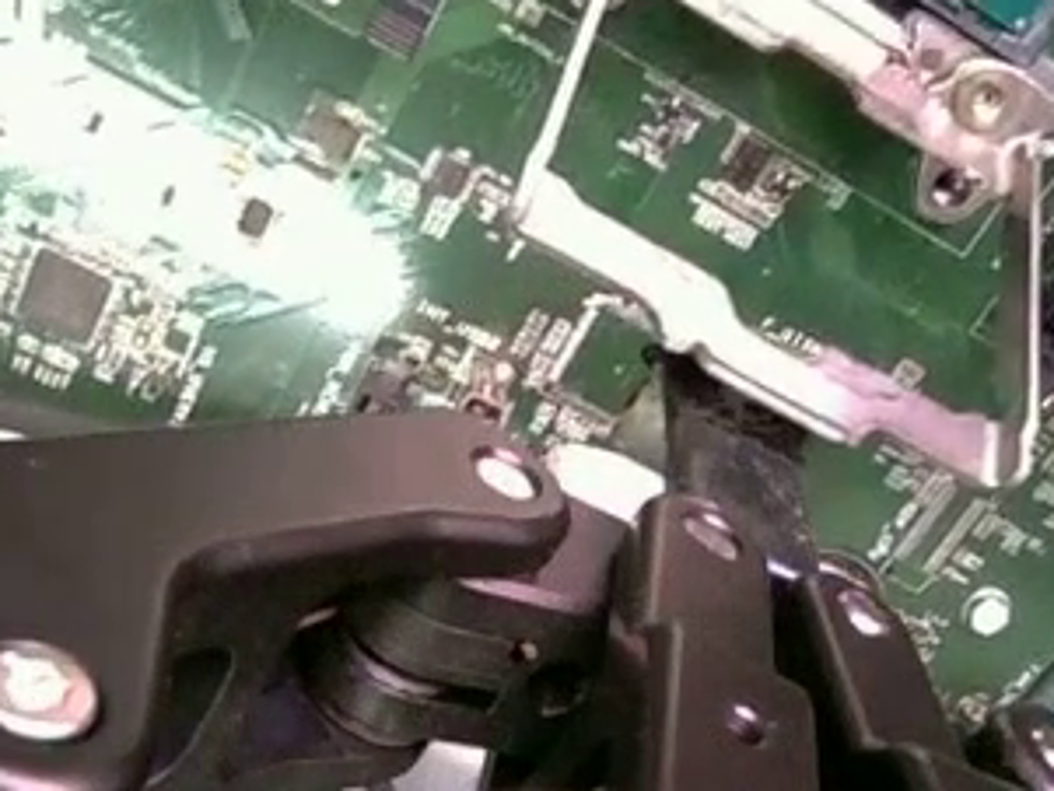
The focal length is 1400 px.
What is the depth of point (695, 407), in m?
0.157
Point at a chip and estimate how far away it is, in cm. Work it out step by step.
Pixel: (61, 299)
Edges: (26, 283), (103, 317)
Apparent span = √((103 − 26)² + (317 − 283)²) = 84 px
Physical span ≈ 1.1 cm
Depth = focal length × physical span ÷ apparent span = 1400 × 1.1 ÷ 84 = 18.3 cm
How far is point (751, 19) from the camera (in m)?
0.175
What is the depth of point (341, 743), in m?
0.108
